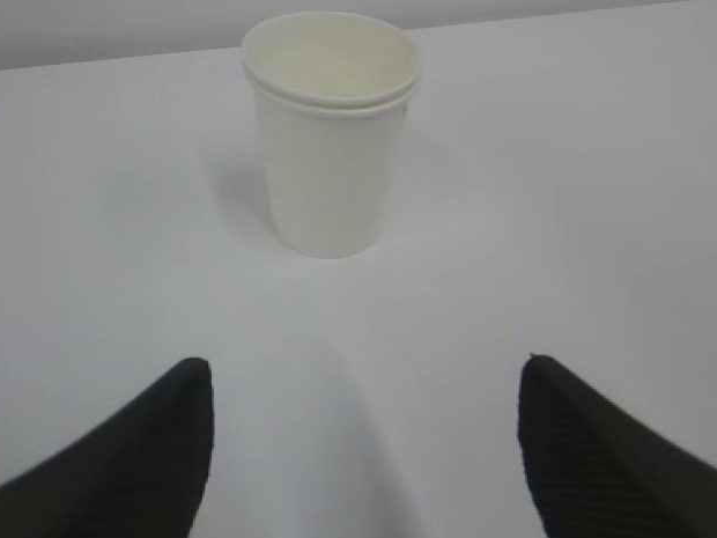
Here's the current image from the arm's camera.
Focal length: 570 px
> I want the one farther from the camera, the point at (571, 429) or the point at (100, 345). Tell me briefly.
The point at (100, 345), I'd say.
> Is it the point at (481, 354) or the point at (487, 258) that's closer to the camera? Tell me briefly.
The point at (481, 354).
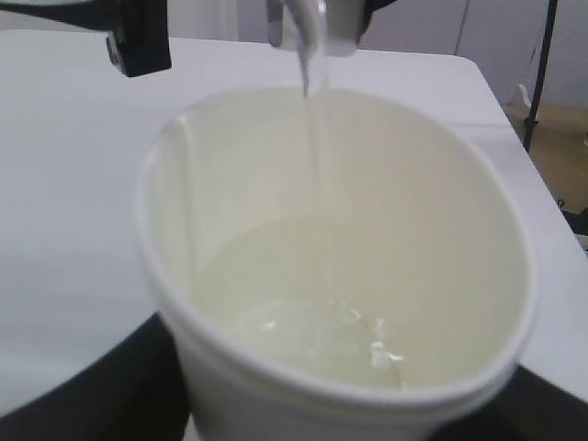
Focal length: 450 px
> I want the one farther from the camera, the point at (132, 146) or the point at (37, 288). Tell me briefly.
The point at (132, 146), I'd say.
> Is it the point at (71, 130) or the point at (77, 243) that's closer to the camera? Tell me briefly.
The point at (77, 243).
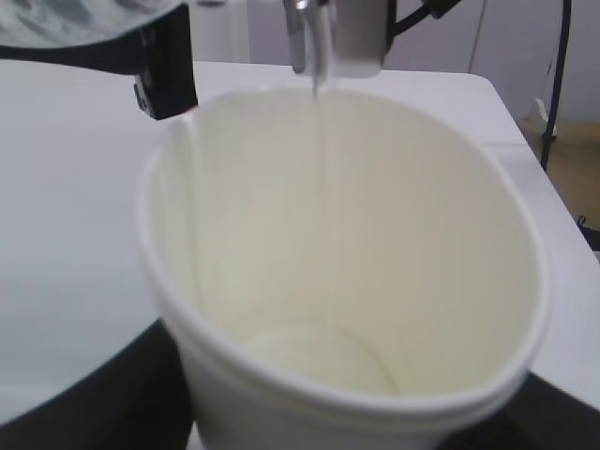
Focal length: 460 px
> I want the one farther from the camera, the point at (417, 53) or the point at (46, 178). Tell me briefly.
The point at (417, 53), I'd say.
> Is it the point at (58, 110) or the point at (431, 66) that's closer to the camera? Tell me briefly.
The point at (58, 110).
